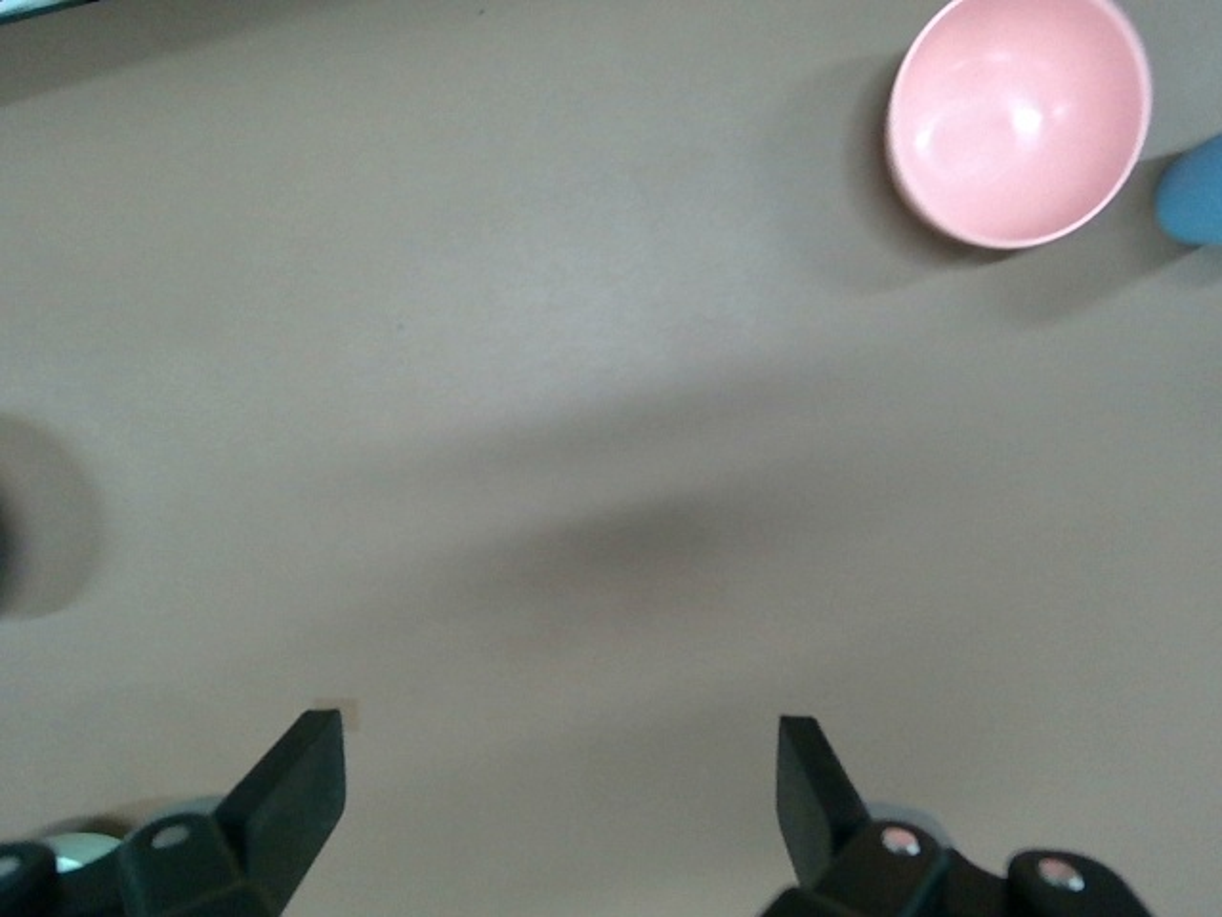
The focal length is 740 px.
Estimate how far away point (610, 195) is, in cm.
44.6
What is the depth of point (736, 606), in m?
0.48
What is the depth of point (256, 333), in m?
0.46
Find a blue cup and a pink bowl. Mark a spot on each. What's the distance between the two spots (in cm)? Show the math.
Blue cup: at (1190, 190), depth ≈ 41.2 cm
Pink bowl: at (1020, 96), depth ≈ 41.6 cm
Difference across the image ≈ 10.8 cm
Depth difference = 41.6 - 41.2 = 0.4 cm
Distance = sqrt(difference across the image^2 + depth difference^2) = sqrt(10.8^2 + 0.4^2) = 10.8 cm
